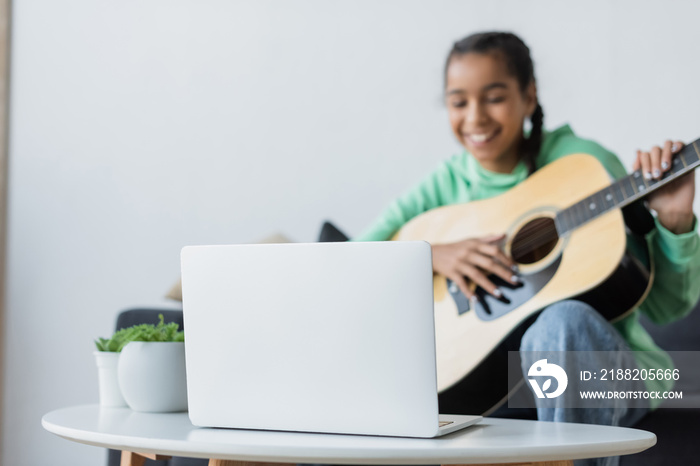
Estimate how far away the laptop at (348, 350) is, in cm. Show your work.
Edge pixels: (190, 421), (480, 417)
True size: about 29.1 cm
Size in the image = sqrt((480 - 190)^2 + (421 - 417)^2) = 290 px
Focal length: about 770 px
Distance = focal length * true size / size in the image = 770 * 29.1 / 290 = 77.3 cm
